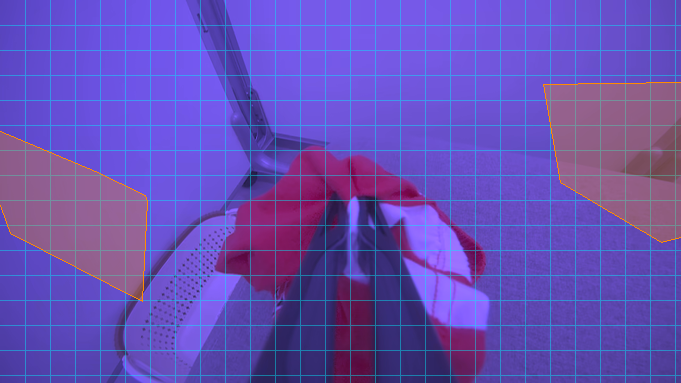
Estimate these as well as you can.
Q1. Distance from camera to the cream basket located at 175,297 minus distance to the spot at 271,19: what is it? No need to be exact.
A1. Roughly -0.10 m.

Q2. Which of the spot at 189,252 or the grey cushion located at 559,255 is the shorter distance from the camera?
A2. The grey cushion located at 559,255.

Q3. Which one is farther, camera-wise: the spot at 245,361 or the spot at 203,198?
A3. The spot at 203,198.

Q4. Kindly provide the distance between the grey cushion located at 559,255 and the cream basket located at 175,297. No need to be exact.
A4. Roughly 0.58 m.

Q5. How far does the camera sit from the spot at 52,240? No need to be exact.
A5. Roughly 0.33 m.

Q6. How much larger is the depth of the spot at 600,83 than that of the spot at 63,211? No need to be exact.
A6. Roughly 0.11 m.

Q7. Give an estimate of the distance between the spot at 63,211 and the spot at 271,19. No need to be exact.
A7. Roughly 0.52 m.

